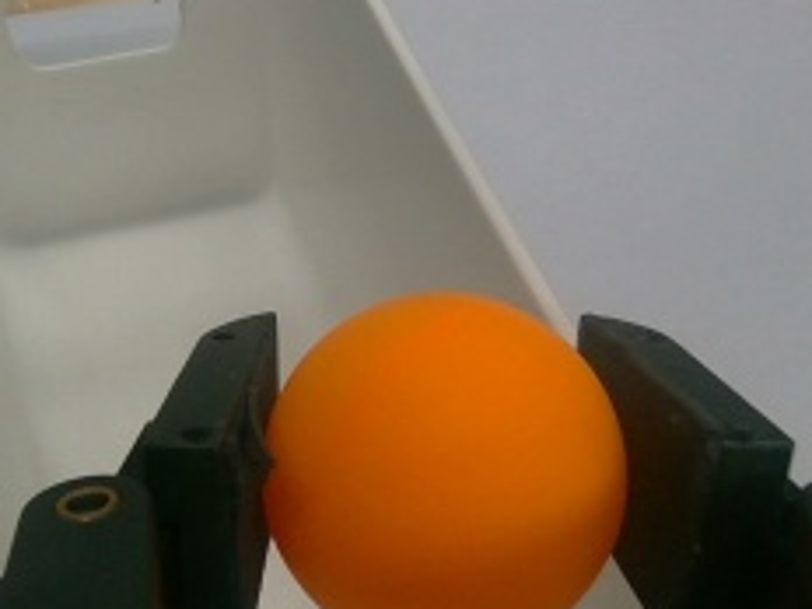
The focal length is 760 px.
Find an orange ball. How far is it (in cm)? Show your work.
Position in the image: (446, 495)
Endpoints: (271, 476), (624, 476)
Span in pixels = 624 - 271 = 353 px
Physical span ≈ 4.1 cm
Depth = focal length * physical span / span in pixels = 760 * 4.1 / 353 = 8.8 cm
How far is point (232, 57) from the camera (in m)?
0.205
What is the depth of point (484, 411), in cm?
8.4
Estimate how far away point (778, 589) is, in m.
0.076
